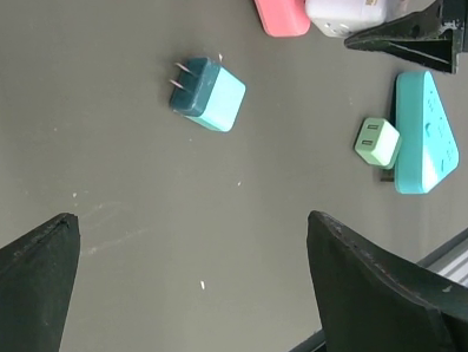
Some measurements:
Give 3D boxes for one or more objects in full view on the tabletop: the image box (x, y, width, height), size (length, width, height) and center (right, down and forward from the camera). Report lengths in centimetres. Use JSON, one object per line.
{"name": "blue plug adapter", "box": [170, 58, 76, 74], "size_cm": [4.8, 4.3, 2.7], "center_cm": [-2.2, -5.9, 33.9]}

